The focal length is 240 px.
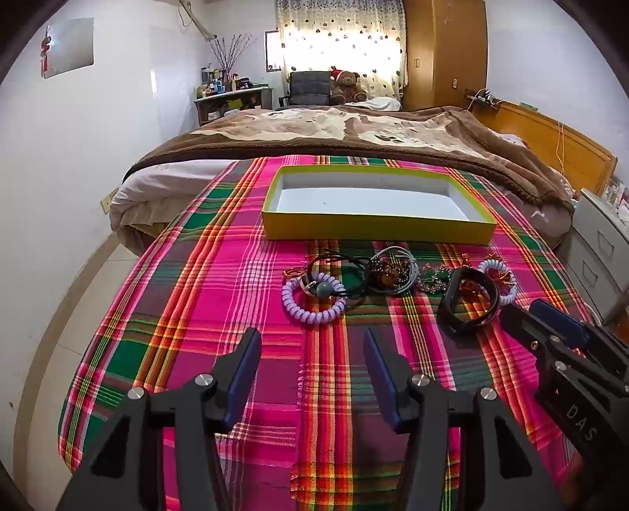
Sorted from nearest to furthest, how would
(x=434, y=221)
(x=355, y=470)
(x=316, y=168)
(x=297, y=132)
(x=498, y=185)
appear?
(x=355, y=470)
(x=434, y=221)
(x=316, y=168)
(x=498, y=185)
(x=297, y=132)

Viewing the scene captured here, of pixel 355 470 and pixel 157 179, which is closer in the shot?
pixel 355 470

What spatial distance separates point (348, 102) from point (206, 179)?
2195mm

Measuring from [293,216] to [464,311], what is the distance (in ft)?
0.605

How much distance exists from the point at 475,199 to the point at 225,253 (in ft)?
1.082

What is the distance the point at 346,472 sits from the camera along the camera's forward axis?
0.100 meters

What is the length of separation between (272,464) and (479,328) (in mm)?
180

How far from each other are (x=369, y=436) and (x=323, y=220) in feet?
0.628

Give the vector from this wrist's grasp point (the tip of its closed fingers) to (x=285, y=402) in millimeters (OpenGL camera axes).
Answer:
(-15, -48, -4)

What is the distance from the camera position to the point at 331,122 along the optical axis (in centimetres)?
105.8

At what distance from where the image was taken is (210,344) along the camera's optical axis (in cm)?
16.6

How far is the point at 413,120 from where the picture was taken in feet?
4.505

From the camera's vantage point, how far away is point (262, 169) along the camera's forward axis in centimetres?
41.8

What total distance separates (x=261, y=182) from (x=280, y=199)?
7.8 centimetres

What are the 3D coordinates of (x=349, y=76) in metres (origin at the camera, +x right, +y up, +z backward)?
(0.403, 2.008, -1.884)

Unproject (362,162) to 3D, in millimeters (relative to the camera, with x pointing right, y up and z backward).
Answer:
(103, 215, -438)

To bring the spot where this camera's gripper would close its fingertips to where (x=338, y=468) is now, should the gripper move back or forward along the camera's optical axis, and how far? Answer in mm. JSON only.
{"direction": "back", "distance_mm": 29}

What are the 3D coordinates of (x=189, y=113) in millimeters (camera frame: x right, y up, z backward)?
(-1174, 1520, -1758)

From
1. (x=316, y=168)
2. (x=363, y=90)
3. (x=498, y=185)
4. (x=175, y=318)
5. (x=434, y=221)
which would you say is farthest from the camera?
(x=363, y=90)

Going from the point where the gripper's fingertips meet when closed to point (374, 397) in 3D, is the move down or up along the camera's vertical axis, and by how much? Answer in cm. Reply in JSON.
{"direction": "down", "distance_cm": 4.6}

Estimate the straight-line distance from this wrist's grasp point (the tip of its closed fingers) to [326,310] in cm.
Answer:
4.9

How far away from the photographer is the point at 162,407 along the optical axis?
0.061 m

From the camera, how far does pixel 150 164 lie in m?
0.585

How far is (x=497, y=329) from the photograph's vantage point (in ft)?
0.535

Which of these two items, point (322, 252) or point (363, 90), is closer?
point (322, 252)

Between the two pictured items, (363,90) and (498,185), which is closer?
(498,185)

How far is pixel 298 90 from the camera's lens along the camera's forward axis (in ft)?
6.584
